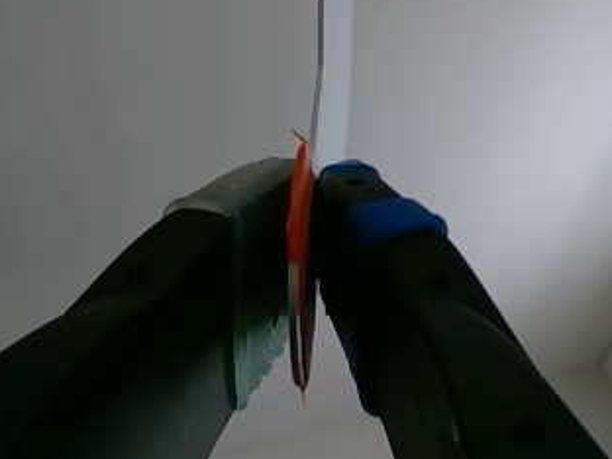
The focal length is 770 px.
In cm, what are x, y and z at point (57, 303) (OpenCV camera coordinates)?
(-47.4, 13.9, 154.3)

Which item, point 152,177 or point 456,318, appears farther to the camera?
point 152,177

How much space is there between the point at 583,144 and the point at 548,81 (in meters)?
0.220

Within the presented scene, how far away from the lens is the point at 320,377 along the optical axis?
2.091 meters

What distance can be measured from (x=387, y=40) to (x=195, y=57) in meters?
0.293

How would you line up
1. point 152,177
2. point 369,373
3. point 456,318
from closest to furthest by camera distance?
point 456,318, point 369,373, point 152,177

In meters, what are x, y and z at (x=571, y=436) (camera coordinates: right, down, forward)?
(0.023, 0.018, 0.065)

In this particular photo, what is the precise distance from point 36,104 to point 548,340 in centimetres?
154.7

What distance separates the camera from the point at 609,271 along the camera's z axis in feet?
6.236

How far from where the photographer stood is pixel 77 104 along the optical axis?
3.799ft

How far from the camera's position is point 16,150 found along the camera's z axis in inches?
47.51

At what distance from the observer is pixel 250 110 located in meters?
1.235

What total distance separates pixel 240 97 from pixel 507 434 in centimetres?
117.0

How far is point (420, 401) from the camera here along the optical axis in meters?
0.081

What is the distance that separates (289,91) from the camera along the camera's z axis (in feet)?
3.994

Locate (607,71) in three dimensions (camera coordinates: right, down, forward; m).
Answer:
(0.537, -0.281, 1.308)

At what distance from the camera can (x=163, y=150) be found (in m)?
1.270

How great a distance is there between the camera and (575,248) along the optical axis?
177.1 cm

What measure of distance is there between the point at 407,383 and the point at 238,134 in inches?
47.39

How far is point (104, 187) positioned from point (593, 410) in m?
1.687

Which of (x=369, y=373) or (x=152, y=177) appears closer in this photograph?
(x=369, y=373)

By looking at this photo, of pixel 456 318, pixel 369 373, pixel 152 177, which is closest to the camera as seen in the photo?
pixel 456 318
